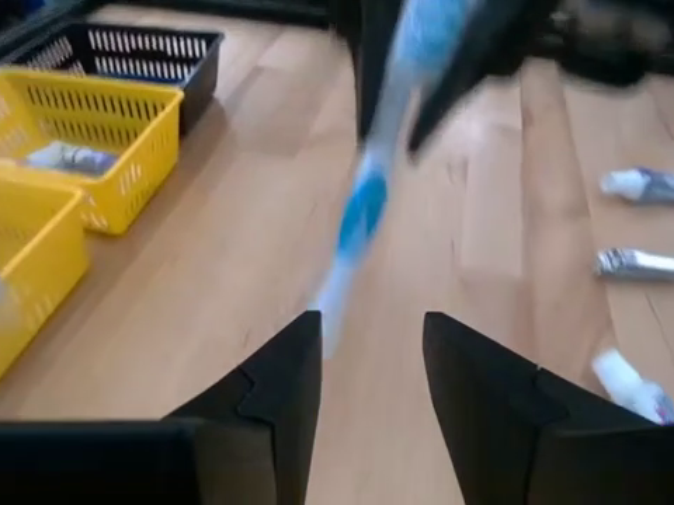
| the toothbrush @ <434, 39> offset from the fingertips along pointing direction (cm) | 7 |
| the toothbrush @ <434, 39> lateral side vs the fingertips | right |
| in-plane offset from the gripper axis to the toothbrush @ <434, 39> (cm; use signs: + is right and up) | 2, 7 |
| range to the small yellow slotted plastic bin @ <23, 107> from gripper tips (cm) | 39 |
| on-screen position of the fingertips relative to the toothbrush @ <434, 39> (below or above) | below |
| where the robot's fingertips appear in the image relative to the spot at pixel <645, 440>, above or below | above |
